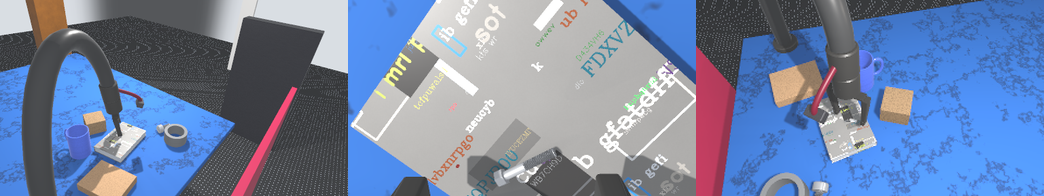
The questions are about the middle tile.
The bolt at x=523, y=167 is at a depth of 0.165 m.
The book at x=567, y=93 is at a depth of 0.158 m.
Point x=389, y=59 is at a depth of 0.189 m.
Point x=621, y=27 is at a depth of 0.147 m.
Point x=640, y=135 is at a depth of 0.161 m.
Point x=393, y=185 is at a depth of 0.213 m.
